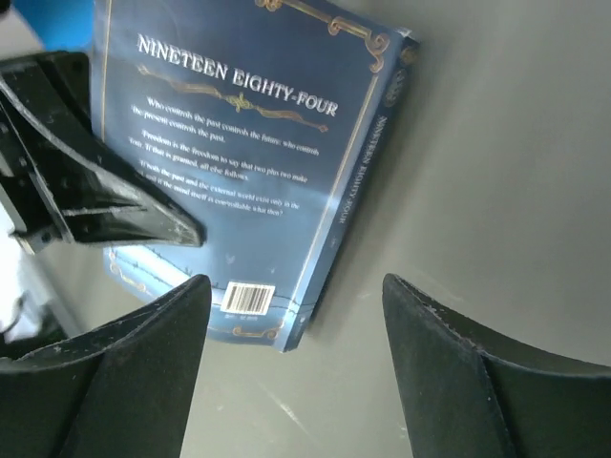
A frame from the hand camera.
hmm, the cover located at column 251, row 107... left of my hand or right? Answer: left
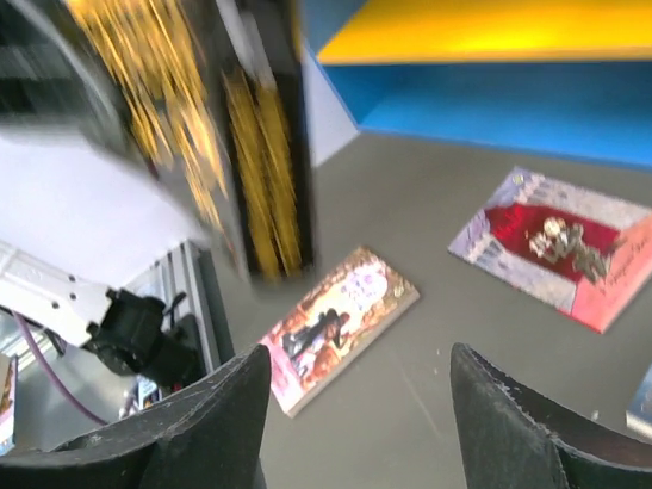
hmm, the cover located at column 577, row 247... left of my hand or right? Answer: right
